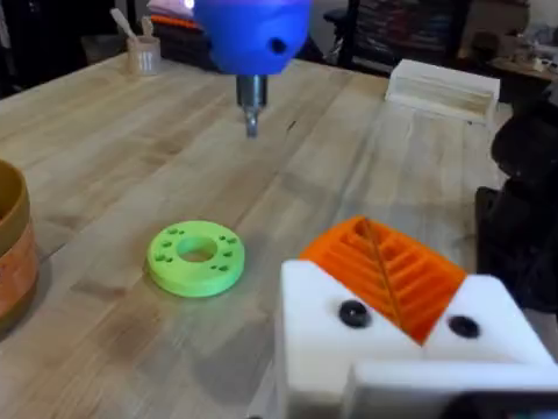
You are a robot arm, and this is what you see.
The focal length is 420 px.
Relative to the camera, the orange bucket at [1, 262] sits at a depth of 277 mm.
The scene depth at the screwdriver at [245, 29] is 140 mm.
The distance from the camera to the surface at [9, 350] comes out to 302 mm.
